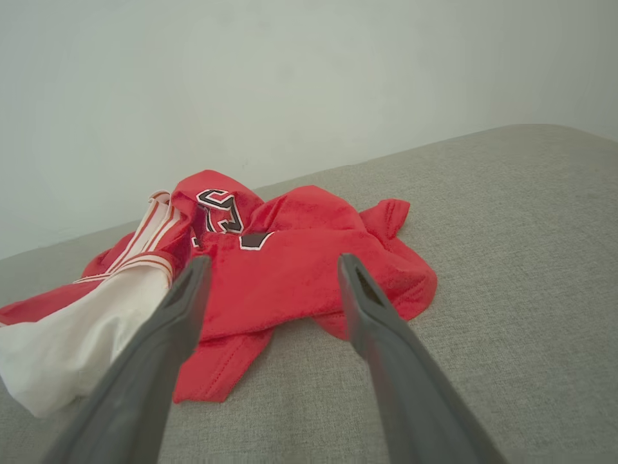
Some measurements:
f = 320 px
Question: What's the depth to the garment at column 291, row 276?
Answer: I'd estimate 8.5 inches.

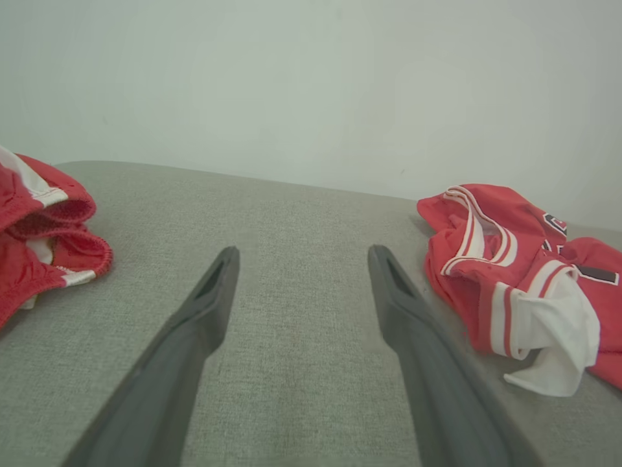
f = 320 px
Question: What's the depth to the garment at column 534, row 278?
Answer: I'd estimate 10.1 inches.

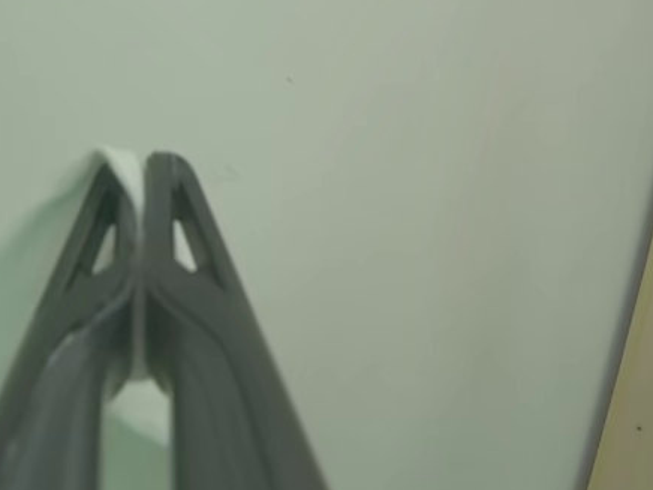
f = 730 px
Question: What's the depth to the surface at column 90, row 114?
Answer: I'd estimate 19.9 inches.

